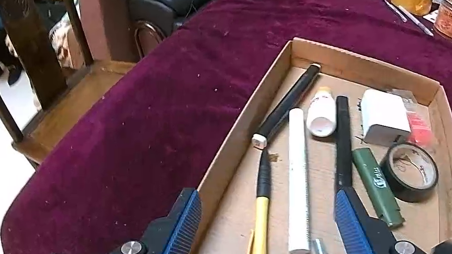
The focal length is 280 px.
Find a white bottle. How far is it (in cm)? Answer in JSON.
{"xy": [321, 112], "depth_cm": 24.9}
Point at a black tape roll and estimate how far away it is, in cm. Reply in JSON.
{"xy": [411, 173], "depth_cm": 24.0}
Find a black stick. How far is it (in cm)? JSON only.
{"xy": [342, 143], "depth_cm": 24.3}
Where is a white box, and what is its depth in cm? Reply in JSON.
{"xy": [384, 116], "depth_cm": 25.4}
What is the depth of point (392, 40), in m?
0.437
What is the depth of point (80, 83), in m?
0.705
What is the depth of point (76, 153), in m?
0.219
